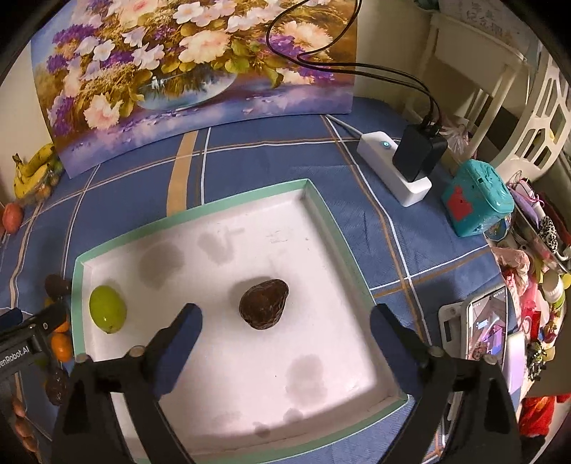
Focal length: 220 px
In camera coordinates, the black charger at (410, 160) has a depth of 20.2 cm.
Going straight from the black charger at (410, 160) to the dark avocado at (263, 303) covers 21.3 cm.
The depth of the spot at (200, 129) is 30.2 cm.
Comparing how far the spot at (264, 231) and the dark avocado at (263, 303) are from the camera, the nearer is the dark avocado at (263, 303).
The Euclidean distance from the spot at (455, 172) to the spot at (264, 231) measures 35.3 cm.
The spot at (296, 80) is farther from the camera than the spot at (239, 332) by 9.8 cm.
